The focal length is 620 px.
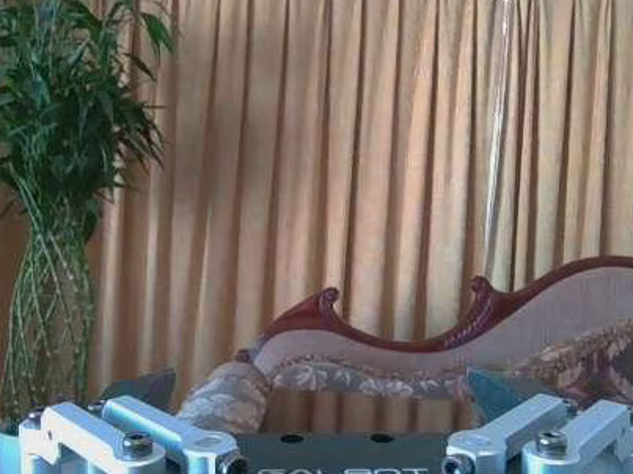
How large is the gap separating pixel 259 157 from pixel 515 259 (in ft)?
4.18

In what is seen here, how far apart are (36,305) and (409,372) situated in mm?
1334

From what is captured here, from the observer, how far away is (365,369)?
2.14m

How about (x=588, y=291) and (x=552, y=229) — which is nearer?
(x=588, y=291)

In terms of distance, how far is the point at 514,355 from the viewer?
2.25 metres

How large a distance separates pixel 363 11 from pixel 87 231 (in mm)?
1589

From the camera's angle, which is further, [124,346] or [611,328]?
[124,346]

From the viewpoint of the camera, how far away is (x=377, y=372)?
2142mm

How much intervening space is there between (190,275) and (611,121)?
2.08 metres

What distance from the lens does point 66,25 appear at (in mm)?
2198

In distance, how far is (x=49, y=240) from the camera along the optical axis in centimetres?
219.4

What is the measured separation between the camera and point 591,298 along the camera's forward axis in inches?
89.79

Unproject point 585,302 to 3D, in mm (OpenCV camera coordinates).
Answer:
(974, 237, 2281)

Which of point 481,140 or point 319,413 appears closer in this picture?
point 319,413

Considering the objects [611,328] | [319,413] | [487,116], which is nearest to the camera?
[319,413]

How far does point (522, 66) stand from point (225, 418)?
211.7 cm

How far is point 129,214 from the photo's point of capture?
290.3 centimetres

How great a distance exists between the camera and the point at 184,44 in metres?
2.89

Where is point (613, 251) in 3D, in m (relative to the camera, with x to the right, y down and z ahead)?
(1.297, 0.065, 2.753)

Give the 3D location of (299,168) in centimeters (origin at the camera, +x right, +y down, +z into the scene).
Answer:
(-8.2, -31.9, 289.3)

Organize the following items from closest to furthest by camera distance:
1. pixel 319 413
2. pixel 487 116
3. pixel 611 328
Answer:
pixel 319 413 < pixel 611 328 < pixel 487 116

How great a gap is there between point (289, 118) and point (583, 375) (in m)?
1.65

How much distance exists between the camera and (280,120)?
2895 mm
